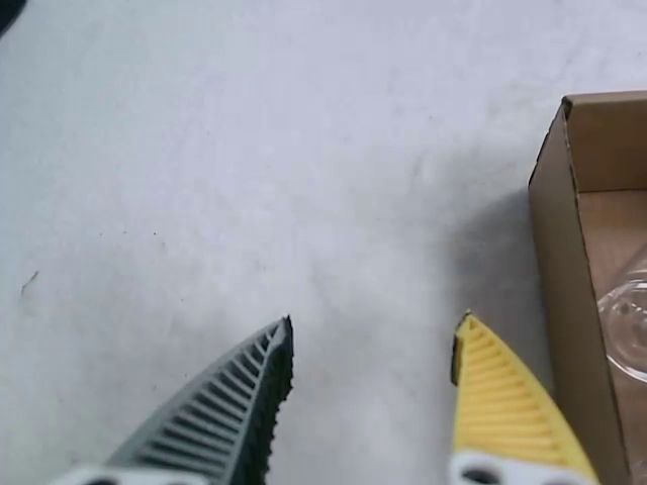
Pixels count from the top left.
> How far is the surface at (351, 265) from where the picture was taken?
The camera is 19.6 cm from the surface at (351, 265).
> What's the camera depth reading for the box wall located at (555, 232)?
That's 16.0 cm.
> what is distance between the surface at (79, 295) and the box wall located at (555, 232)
It comes to 20.0 cm.
